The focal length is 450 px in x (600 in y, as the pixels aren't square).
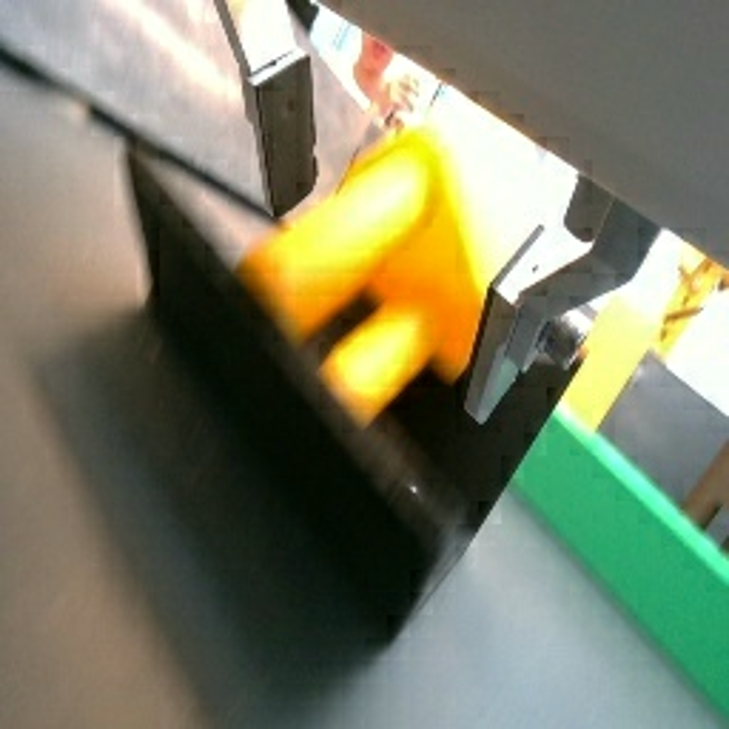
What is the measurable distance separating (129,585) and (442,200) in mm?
106

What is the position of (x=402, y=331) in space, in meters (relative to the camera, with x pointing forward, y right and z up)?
(0.132, 0.014, 0.007)

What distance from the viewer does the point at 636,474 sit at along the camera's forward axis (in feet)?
1.032

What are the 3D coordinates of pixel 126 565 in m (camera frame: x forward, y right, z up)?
(0.080, -0.042, -0.028)

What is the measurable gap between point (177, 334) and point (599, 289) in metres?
0.123

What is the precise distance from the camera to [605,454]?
287 millimetres

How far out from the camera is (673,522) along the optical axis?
270 millimetres

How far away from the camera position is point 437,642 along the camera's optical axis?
0.410 feet

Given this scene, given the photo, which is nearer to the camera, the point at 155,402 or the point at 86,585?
the point at 86,585

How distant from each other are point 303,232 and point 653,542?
26.5cm

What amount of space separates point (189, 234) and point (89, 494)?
53 millimetres

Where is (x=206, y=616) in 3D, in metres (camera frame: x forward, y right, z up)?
(0.083, -0.028, -0.036)

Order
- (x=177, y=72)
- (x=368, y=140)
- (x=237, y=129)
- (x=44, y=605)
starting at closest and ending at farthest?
(x=44, y=605) < (x=177, y=72) < (x=237, y=129) < (x=368, y=140)

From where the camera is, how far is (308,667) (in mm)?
90

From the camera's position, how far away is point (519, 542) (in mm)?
233

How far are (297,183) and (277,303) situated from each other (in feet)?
0.278

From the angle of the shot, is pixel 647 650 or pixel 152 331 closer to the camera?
pixel 152 331

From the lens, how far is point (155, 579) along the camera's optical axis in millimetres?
82

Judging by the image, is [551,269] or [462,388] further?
[462,388]

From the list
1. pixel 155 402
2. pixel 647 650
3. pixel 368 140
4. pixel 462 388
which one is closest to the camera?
pixel 155 402

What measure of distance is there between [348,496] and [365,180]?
0.064 meters

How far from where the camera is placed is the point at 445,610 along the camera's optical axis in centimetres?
13.9

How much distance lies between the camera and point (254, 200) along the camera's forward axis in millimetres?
407
